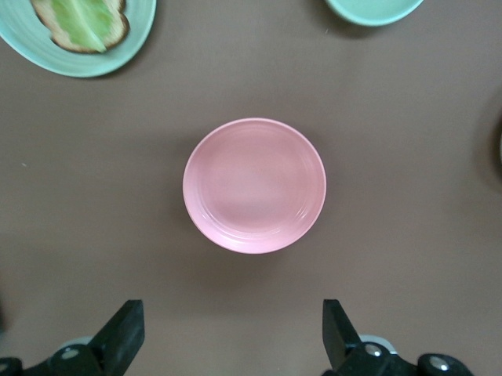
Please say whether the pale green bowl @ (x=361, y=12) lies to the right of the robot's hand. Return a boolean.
true
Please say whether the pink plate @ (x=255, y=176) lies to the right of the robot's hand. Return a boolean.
true
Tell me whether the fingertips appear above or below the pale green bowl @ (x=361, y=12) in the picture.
below
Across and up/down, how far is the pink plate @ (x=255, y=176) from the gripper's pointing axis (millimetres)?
12 mm to the right / 59 mm up
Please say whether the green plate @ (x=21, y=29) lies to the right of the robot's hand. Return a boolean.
false
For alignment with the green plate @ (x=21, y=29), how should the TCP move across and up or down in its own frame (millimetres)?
265 mm to the left / 236 mm up
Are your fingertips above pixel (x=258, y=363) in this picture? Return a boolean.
true
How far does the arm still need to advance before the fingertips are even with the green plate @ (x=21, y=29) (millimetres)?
around 215 mm
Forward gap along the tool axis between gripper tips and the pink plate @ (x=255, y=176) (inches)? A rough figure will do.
around 11 in
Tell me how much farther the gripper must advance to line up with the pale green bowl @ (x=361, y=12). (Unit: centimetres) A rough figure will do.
around 22 cm
